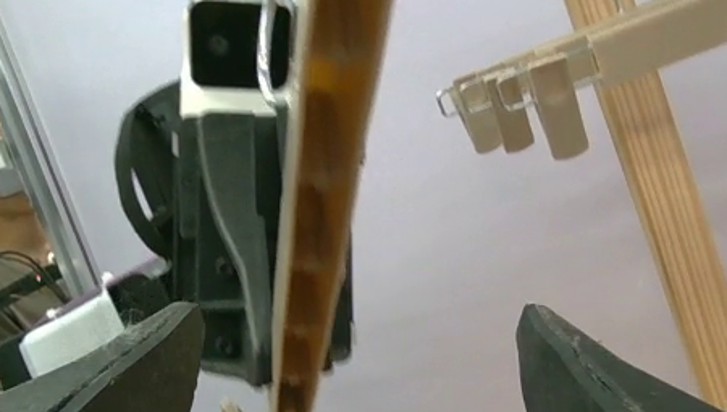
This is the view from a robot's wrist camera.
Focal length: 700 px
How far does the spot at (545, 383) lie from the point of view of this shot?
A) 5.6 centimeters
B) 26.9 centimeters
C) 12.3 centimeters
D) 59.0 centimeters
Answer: C
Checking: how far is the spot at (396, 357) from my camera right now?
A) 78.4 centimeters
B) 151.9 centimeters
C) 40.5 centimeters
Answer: A
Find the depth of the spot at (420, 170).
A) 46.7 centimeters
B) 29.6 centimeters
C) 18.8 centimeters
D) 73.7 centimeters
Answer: D
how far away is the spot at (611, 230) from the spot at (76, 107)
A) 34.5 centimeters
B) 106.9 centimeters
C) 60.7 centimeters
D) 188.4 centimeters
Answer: C
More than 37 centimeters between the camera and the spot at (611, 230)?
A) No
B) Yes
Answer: B
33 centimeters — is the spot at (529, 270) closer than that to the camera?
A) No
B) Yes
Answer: A
